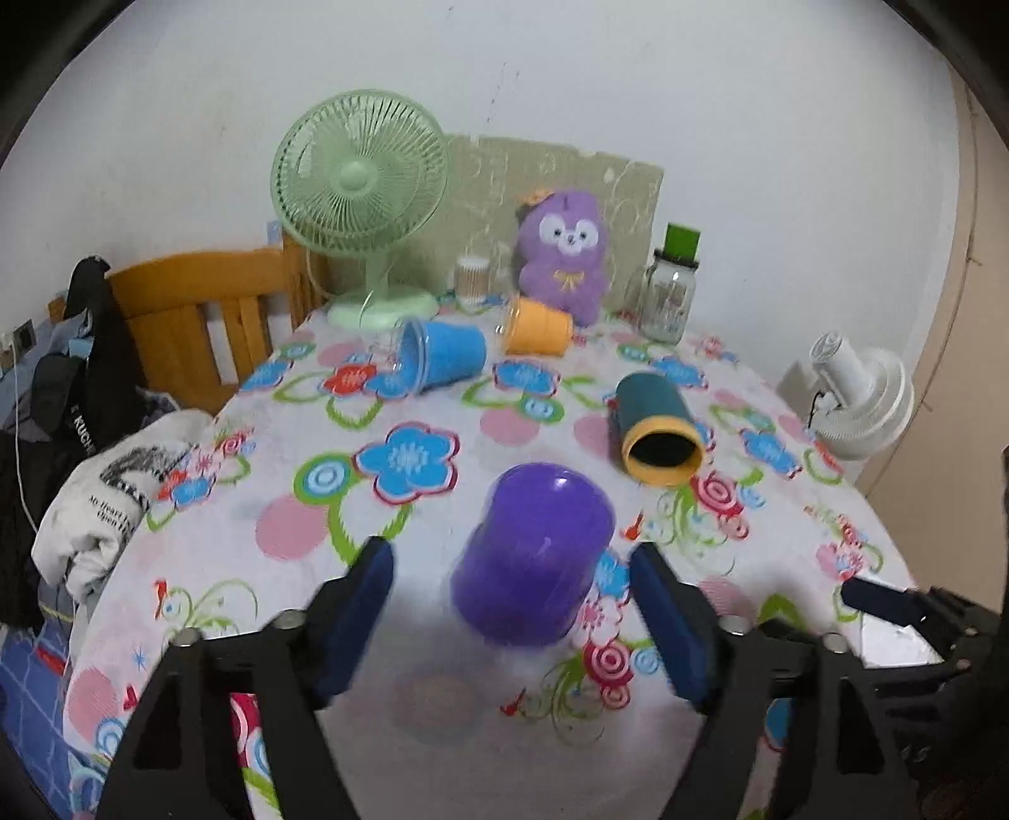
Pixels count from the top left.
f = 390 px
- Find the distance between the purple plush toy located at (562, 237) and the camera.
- 515 millimetres
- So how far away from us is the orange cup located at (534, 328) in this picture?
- 429 millimetres
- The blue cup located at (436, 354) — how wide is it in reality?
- 60 millimetres
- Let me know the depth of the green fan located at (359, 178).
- 332 millimetres
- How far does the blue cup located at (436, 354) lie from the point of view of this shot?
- 346 millimetres
